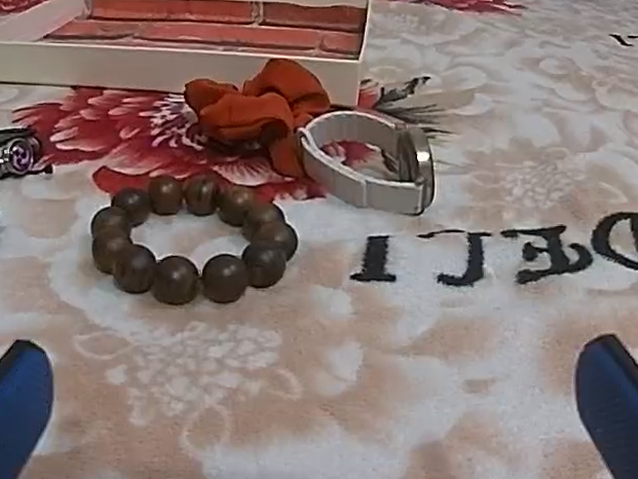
Question: Depth relative to the camera, the brick-patterned tray seen at <101, 25> vs the white watch: closer or farther?
Answer: farther

Question: If the robot picked up the orange scrunchie, would it need to carry it left or right to reach the brick-patterned tray seen at <101, 25>?
Answer: left

Question: Which way does the orange scrunchie have to go in the picture to reach the brick-patterned tray seen at <101, 25>? Up or down?
Answer: up

Question: Is the orange scrunchie to the right of the white watch or to the left of it, in the image?
Answer: left

Question: is the brick-patterned tray seen at <101, 25> down or up from the white watch in the frame
Answer: up

Question: Does the white watch have a width larger than 0.04m? Reply YES or NO.
Answer: YES

Question: For the orange scrunchie to reach the brick-patterned tray seen at <101, 25>, which depth direction relative to the camera is needed: farther or closer?
Answer: farther

